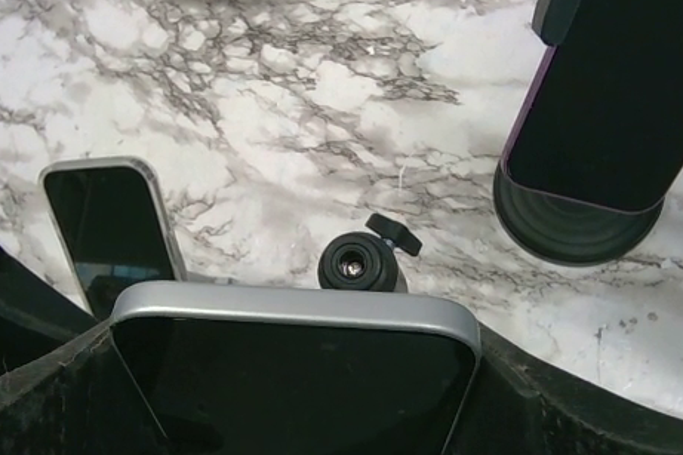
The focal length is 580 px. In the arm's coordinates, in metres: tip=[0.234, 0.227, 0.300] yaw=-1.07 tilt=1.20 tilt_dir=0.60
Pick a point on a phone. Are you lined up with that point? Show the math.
Phone: pixel (308, 403)
Spot straight below the gripper: (292, 324)
Offset right in the image: about 0.008 m
Offset up in the image: about -0.020 m
Image right, in the arm's axes = (cos(yaw), sin(yaw)) = (cos(-1.07), sin(-1.07)) = (0.480, -0.877)
Image up, in the arm's axes = (-sin(yaw), cos(yaw)) = (0.877, 0.480)
Move = offset right * image right + offset up * image up = 0.008 * (0.480, -0.877) + (-0.020) * (0.877, 0.480) = (-0.014, -0.017) m
New position = tip + move = (0.234, 0.227) + (-0.014, -0.017) = (0.220, 0.210) m
Distance to move = sqrt((-0.014)^2 + (-0.017)^2) = 0.022 m
Lined up (within 0.02 m)? 0.022 >= 0.02, so no
